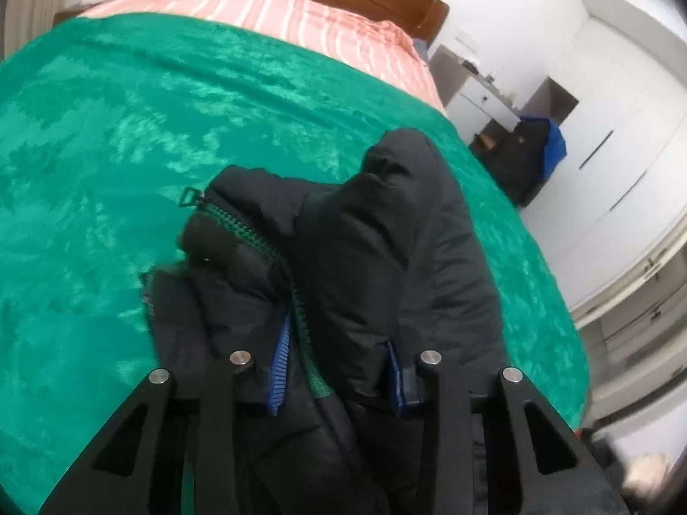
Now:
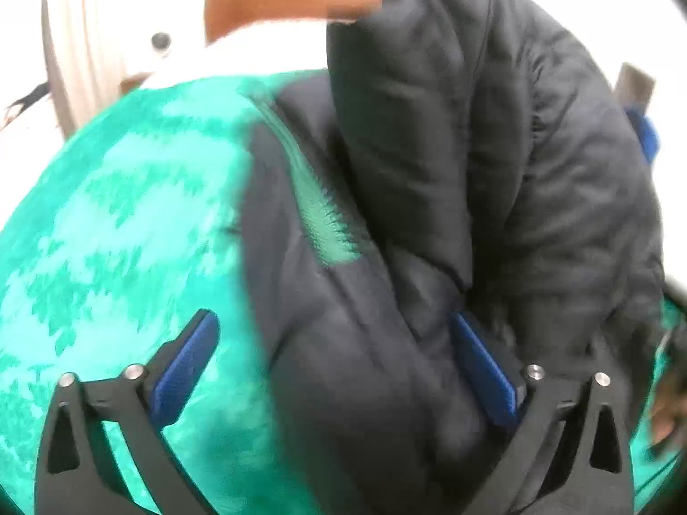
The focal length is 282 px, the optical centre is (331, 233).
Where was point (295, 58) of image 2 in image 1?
[225, 10]
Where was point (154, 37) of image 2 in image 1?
out of view
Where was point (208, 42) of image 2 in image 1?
out of view
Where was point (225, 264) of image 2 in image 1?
[131, 157]
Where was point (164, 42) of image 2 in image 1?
out of view
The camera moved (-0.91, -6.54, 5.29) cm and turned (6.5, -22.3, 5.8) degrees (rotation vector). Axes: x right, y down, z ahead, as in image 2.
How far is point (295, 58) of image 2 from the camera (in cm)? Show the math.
Same point in image 1: (225, 10)
Lens distortion: too large to triangulate
Estimated depth ≈ 100.9 cm
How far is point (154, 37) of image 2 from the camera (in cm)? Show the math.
Same point in image 1: out of view, so can't triangulate
Estimated depth ≈ 119.4 cm
